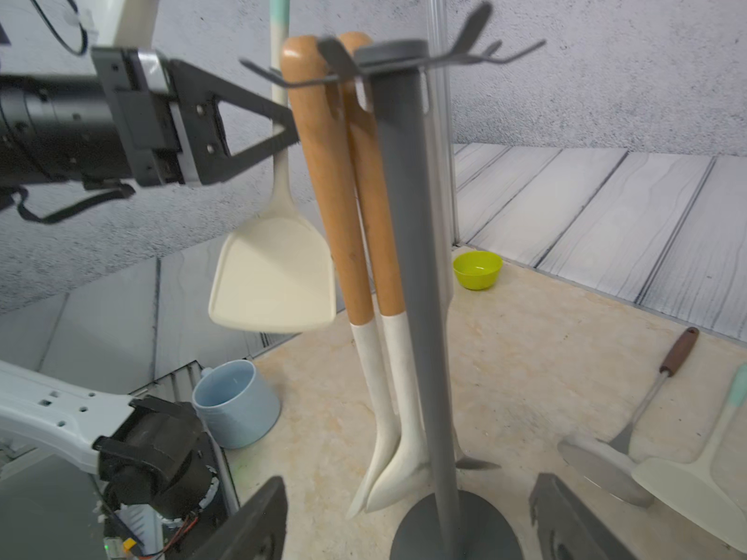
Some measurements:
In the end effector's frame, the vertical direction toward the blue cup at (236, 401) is down.
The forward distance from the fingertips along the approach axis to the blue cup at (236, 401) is 271mm.
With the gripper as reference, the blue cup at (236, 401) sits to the left.
